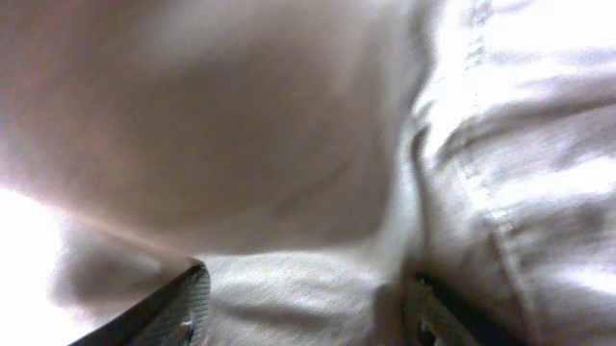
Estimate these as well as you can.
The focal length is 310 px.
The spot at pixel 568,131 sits 8.6 cm from the camera.
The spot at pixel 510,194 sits 8.2 cm from the camera.
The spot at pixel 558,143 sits 8.3 cm from the camera.
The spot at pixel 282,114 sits 8.9 cm from the camera.
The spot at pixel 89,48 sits 8.1 cm from the camera.
